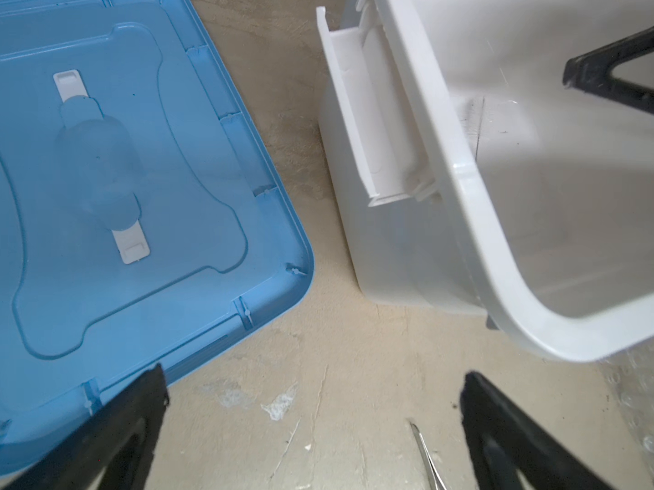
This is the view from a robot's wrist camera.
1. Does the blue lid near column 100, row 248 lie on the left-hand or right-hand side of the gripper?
left
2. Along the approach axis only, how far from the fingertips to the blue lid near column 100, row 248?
13.2 cm
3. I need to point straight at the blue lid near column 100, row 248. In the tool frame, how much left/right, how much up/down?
15.4 cm to the left, 3.4 cm down
